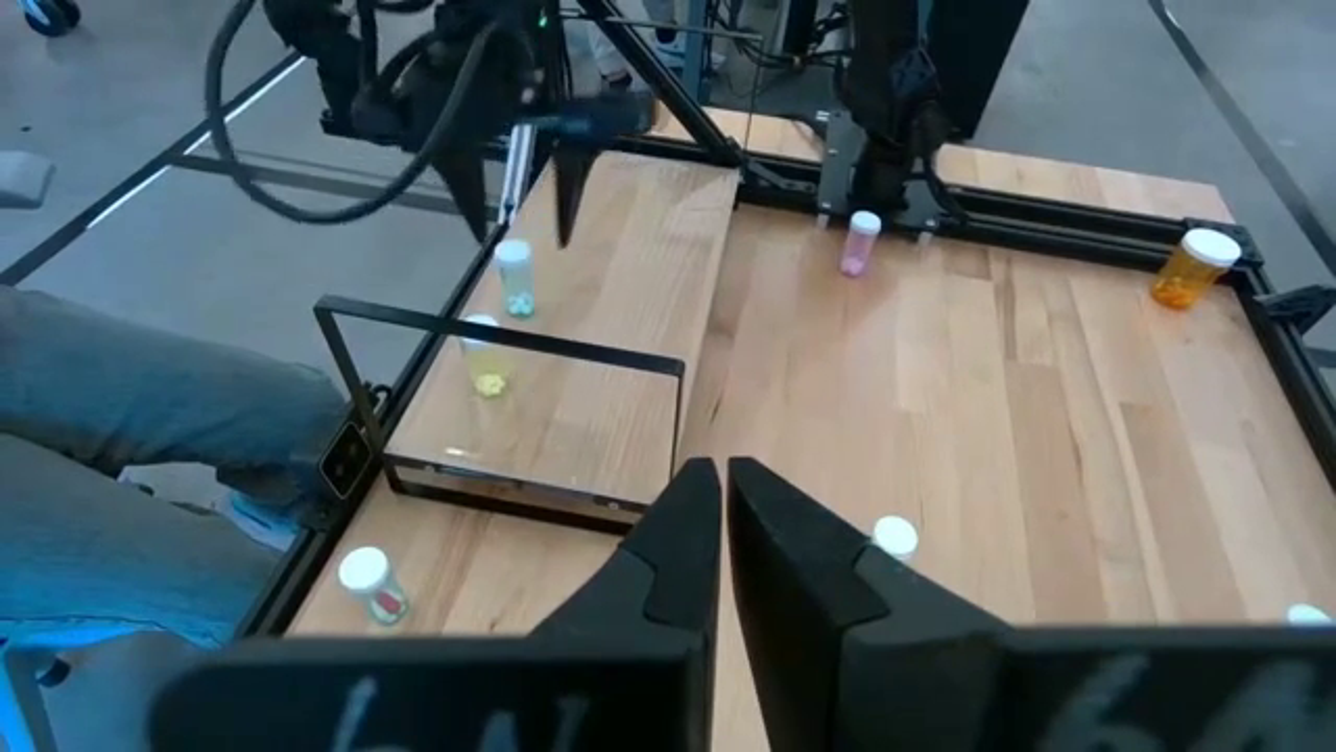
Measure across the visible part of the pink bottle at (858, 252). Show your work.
Physical size ~ 6.5 cm
Edge pixels: (853, 276), (868, 211)
Apparent size = sqrt((868 - 853)**2 + (276 - 211)**2) = 67 px
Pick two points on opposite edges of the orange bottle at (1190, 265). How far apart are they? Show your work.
Physical size ~ 5.0 cm
Edge pixels: (1173, 249), (1210, 285)
Apparent size = sqrt((1210 - 1173)**2 + (285 - 249)**2) = 52 px
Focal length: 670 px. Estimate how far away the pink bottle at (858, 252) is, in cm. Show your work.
Distance from the camera = focal length * physical size / apparent size = 670 * 6.5 / 67 = 65.0 cm
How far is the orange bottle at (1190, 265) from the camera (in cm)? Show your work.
Distance from the camera = focal length * physical size / apparent size = 670 * 5.0 / 52 = 64.4 cm
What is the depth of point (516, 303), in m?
0.542
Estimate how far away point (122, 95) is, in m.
2.577
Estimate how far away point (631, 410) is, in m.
0.492
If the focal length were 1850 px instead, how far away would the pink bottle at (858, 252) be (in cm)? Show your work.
Distance from the camera = focal length * physical size / apparent size = 1850 * 6.5 / 67 = 179.5 cm
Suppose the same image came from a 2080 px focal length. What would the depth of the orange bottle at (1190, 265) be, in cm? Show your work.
Distance from the camera = focal length * physical size / apparent size = 2080 * 5.0 / 52 = 200.0 cm
